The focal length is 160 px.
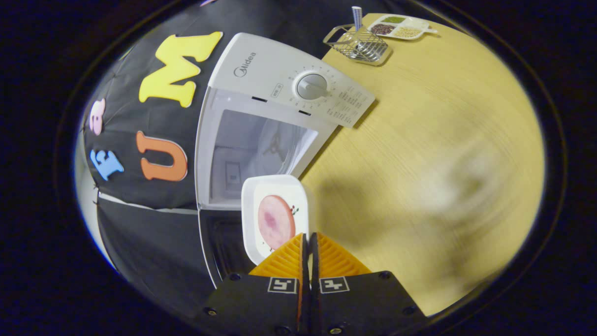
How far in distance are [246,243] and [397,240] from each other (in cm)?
24.1

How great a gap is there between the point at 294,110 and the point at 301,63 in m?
0.096

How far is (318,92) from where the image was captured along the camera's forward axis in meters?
0.181

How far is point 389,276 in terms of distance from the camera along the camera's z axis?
55mm

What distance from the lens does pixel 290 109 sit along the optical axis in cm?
23.3

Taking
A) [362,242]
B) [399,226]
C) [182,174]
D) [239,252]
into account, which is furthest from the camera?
[182,174]

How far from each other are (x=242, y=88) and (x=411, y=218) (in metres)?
0.292

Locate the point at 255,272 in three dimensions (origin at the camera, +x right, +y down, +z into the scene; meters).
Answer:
(-0.028, 0.074, 0.077)

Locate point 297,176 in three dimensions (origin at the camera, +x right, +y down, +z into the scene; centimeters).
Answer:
(-0.4, 2.3, 38.9)

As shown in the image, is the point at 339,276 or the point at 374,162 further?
the point at 374,162

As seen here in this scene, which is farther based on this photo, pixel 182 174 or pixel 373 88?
pixel 182 174

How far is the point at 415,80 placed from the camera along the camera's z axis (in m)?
0.167

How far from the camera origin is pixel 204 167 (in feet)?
0.841

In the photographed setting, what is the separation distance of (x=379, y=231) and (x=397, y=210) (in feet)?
0.169

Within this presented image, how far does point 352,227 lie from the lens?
0.854ft

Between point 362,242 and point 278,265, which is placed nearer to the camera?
point 278,265

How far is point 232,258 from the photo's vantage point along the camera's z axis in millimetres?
289

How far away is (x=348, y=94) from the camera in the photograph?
0.663ft

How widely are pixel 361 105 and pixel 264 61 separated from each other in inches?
6.66

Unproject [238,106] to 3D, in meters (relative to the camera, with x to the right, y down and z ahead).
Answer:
(-0.085, -0.100, 0.198)

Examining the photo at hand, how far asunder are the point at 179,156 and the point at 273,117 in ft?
1.946

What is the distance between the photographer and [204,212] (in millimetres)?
324

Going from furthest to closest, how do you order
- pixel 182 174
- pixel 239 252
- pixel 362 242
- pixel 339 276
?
pixel 182 174 → pixel 239 252 → pixel 362 242 → pixel 339 276
